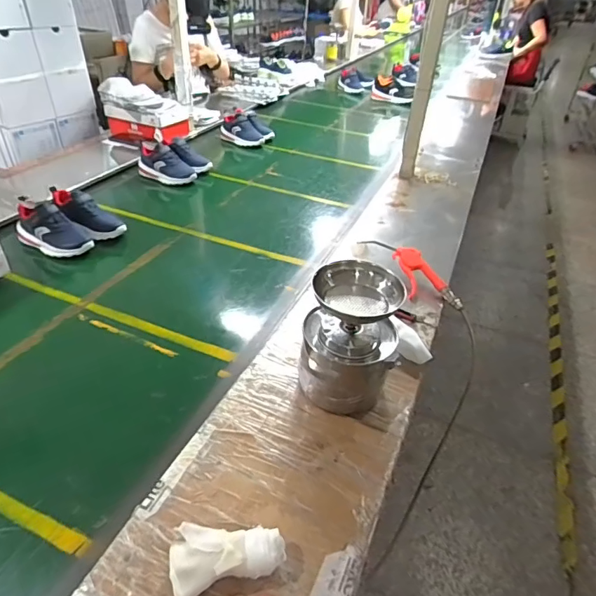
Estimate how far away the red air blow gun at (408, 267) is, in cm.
98.7
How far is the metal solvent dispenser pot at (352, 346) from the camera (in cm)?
65.7
